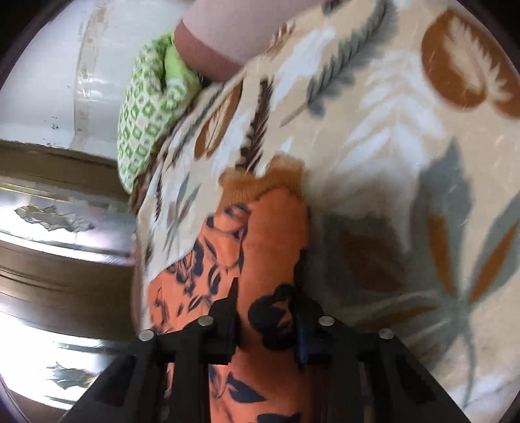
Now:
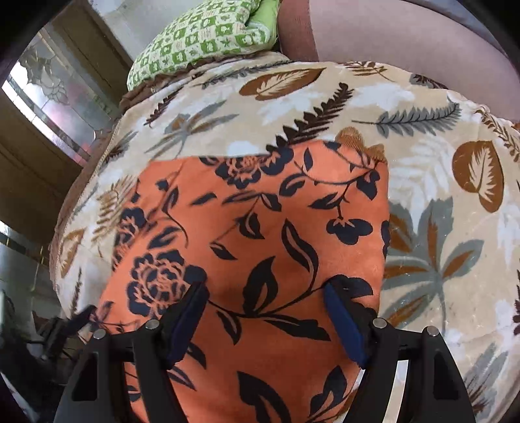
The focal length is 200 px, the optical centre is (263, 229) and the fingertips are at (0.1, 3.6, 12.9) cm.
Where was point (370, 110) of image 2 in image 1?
[295, 91]
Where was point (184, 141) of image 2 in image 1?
[178, 232]
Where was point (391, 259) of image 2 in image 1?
[375, 308]
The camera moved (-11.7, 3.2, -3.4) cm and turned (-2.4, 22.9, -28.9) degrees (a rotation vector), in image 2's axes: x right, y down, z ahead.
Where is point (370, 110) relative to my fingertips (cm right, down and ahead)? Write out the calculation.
In image 1: (295, 91)
Lens distortion: too large to triangulate
Depth ≈ 21.7 cm
Right of the camera ≈ 15.2 cm
Down from the camera ≈ -16.9 cm
From the fingertips = (right, down, depth) - fingertips = (15.2, -16.9, 21.7) - (0.1, 3.6, 12.9) = (15.1, -20.5, 8.8) cm
Between the fingers? no
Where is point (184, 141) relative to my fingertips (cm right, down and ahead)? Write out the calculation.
In image 1: (178, 232)
Lens distortion: large, but it mostly cancels out here
With the camera's turn undone = (178, 232) rotated by (2.4, -22.9, 28.9) degrees = (76, 145)
Disparity in x = 76 - 184 = -108 px
Pixels from centre = 76 - 263 = -187 px
Depth = (focal length × move right - pixels from centre × move ahead) / disparity = (200 × (-11.7) - (-187) × (-3.4)) / (-108) = (-2340 - 635.8) / (-108) = -2975.8 / (-108) = 27.6 cm
Right of the camera ≈ -12.4 cm
Down from the camera ≈ -13.9 cm
From the fingertips = (right, down, depth) - fingertips = (-12.4, -13.9, 27.6) - (0.1, 3.6, 12.9) = (-12.5, -17.5, 14.7) cm
Between the fingers? no
